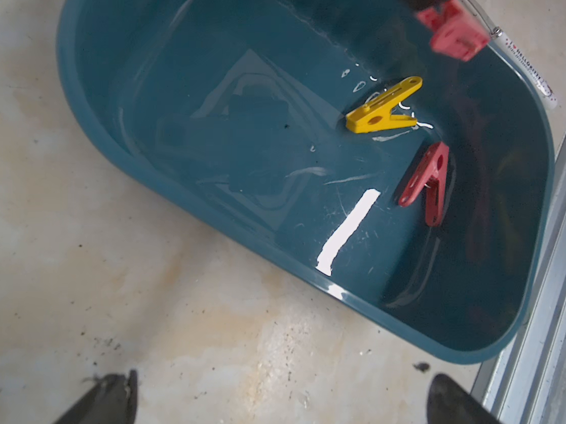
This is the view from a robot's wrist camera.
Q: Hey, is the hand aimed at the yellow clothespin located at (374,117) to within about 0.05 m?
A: No
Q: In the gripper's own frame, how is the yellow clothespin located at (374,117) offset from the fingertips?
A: Right: 0.071 m / up: 0.027 m / forward: 0.151 m
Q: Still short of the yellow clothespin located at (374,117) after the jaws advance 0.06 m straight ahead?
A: Yes
